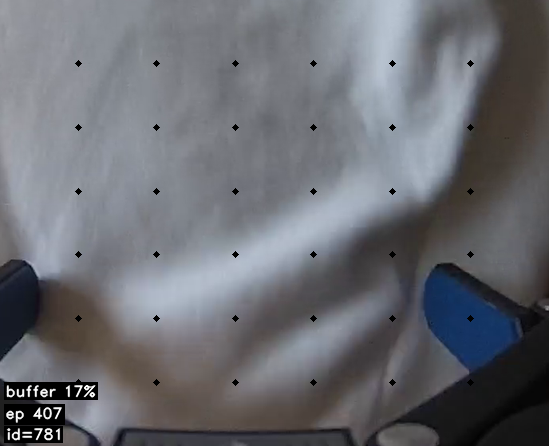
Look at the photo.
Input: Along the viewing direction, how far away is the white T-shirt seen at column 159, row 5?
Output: 15.3 centimetres.
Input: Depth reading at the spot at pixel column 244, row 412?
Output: 14.2 centimetres.
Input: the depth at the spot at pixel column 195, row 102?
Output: 15.1 centimetres.
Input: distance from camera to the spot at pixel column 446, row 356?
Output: 15.5 centimetres.
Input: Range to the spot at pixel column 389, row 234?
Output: 15.3 centimetres.
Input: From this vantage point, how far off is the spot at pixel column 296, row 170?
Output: 15.1 centimetres.
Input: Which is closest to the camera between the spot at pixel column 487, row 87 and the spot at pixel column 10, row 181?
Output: The spot at pixel column 10, row 181.
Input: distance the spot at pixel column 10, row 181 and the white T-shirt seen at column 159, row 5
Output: 6.3 centimetres.
